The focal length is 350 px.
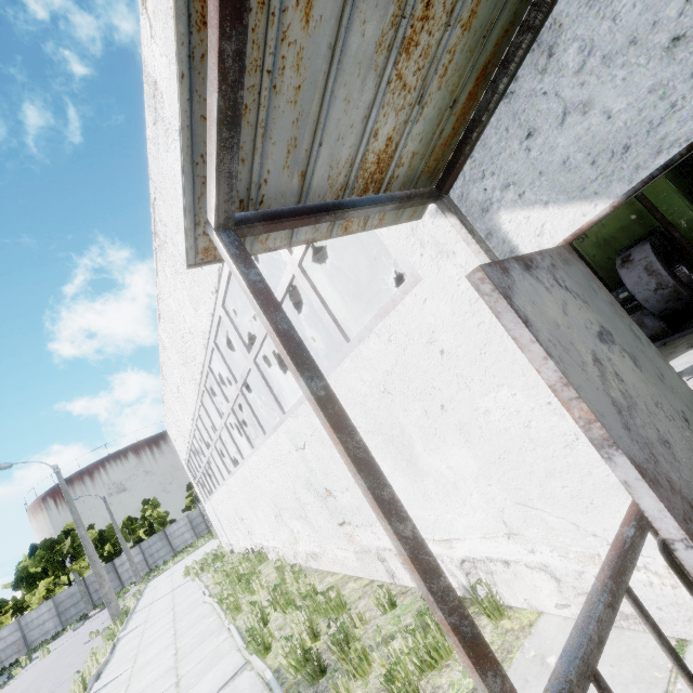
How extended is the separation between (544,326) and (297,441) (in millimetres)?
5010

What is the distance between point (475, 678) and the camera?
0.99 metres

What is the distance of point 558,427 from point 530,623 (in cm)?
184

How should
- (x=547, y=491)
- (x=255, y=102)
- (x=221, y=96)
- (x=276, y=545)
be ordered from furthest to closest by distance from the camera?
1. (x=276, y=545)
2. (x=547, y=491)
3. (x=255, y=102)
4. (x=221, y=96)

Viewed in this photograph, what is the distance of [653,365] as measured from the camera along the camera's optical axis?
147cm

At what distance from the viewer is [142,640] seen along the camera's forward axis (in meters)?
10.7

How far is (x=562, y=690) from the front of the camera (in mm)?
1052

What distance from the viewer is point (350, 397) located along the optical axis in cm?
391

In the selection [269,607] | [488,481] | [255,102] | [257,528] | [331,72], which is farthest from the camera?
[257,528]

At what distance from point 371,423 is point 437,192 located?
2.45m

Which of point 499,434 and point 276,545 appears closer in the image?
point 499,434

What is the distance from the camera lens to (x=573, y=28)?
4.94 feet

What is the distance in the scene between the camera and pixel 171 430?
18.4m

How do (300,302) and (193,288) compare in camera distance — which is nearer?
(193,288)

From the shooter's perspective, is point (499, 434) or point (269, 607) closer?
point (499, 434)

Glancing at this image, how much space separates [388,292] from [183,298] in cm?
1291

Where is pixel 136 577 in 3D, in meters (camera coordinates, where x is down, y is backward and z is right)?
(21.07, -31.58, -19.09)

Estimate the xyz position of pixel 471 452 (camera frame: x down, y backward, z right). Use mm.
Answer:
(856, -2811, 1014)

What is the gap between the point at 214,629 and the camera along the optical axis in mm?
7445

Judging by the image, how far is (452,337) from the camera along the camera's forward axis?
2.56 m

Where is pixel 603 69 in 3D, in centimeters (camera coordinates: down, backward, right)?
(-118, -148, 110)

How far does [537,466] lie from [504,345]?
0.89m

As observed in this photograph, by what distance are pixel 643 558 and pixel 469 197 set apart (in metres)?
2.40
